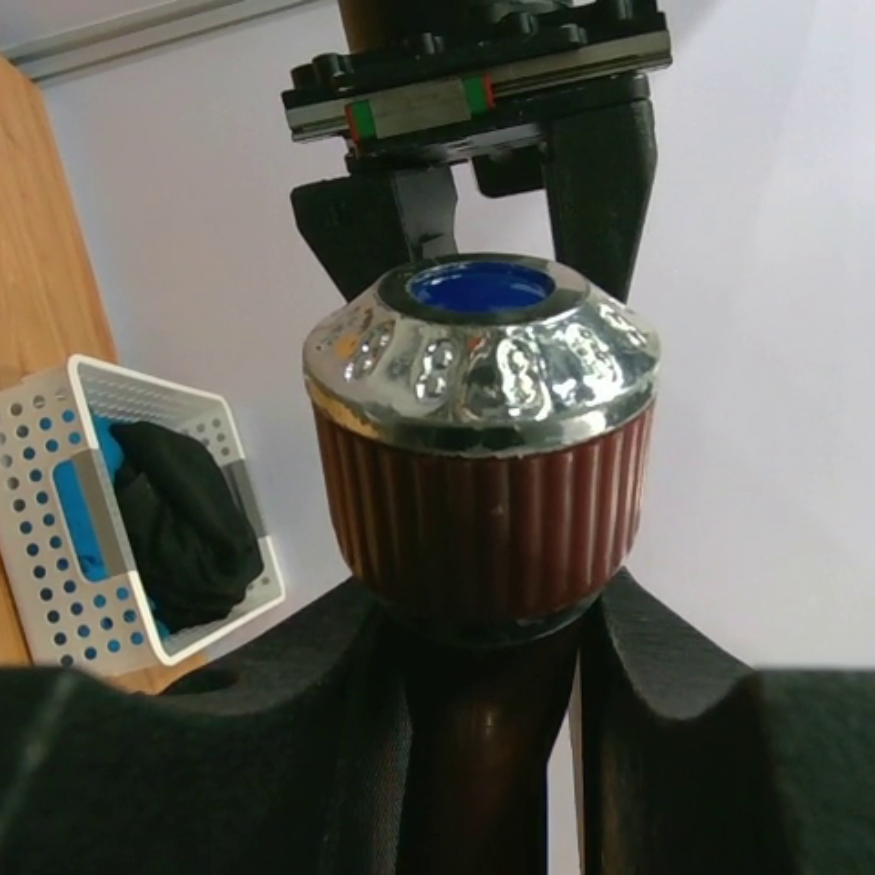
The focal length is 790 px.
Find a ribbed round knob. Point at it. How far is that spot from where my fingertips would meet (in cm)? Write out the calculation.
Where the fingertips would meet: pixel (502, 536), depth ≈ 14.9 cm
Ribbed round knob: pixel (485, 365), depth ≈ 7.3 cm
Forward = object depth - fingertip depth = 7.3 - 14.9 = -7.6 cm
Right of the fingertips ≈ 0.1 cm
Down from the fingertips ≈ -2.6 cm
Distance = sqrt(forward^2 + right^2 + down^2) = sqrt((-7.6)^2 + 0.1^2 + (-2.6)^2) = 8.0 cm
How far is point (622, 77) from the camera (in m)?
0.156
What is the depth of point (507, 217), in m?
0.813
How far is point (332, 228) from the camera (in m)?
0.165
